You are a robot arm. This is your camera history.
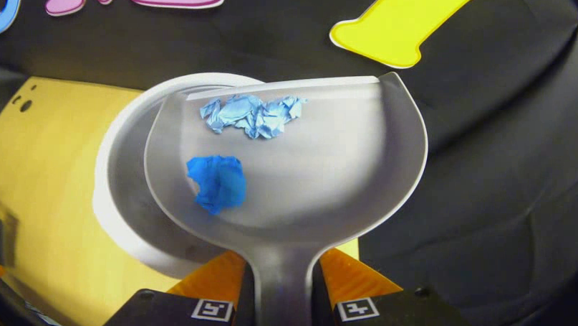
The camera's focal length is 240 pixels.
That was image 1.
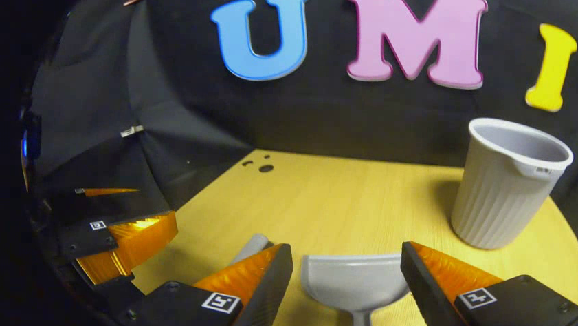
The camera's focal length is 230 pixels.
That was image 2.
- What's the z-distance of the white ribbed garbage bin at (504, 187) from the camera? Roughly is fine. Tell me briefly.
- 22cm, roughly.
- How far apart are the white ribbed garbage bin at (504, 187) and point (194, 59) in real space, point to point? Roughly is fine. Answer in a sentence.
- My estimate is 96cm.
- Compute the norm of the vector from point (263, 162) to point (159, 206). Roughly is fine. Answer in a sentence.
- That's roughly 59cm.
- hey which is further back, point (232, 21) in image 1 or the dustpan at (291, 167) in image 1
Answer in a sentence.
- Point (232, 21) in image 1 is the more distant one.
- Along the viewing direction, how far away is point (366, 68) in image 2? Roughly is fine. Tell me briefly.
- 49cm.
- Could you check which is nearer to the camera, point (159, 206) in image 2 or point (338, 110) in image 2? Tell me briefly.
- Point (338, 110) in image 2, I think.
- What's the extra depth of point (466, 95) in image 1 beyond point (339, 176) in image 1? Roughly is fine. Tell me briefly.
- Around 17cm deeper.
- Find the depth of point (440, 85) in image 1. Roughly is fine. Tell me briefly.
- About 34cm from the camera.
